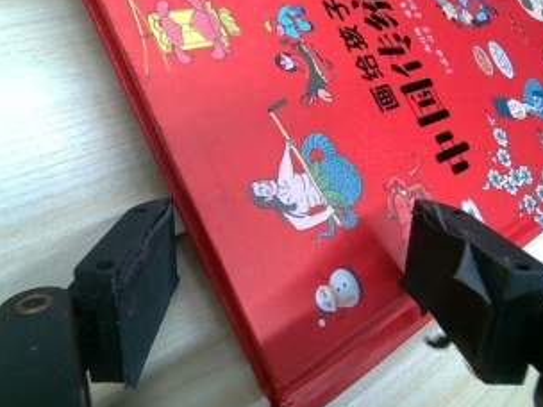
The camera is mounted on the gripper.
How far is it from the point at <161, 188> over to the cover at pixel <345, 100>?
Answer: About 5.7 cm, straight-line.
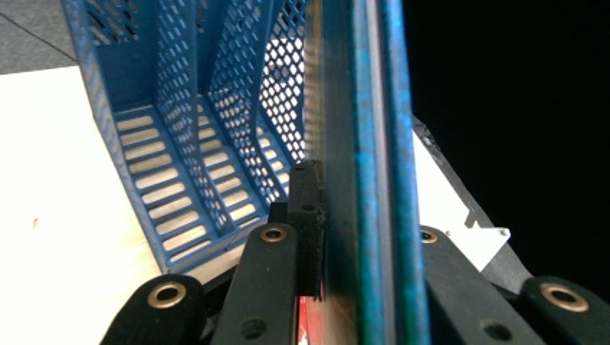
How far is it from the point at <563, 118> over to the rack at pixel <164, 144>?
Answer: About 100.2 cm, straight-line.
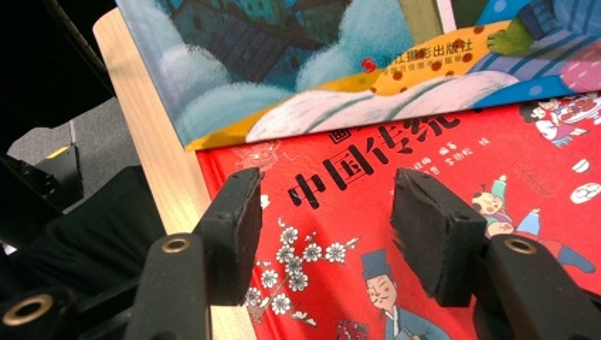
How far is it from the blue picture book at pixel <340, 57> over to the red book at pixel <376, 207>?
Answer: About 8.1 cm, straight-line.
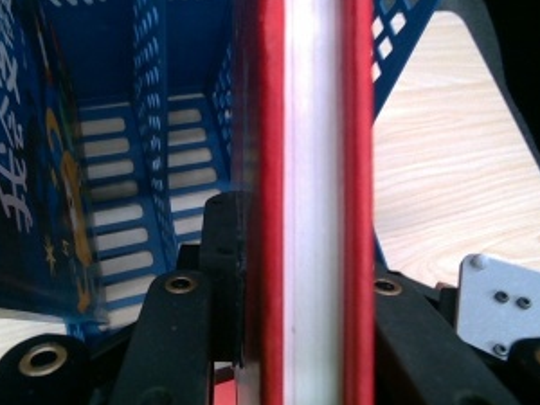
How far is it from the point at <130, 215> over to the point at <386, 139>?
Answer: About 31.3 cm, straight-line.
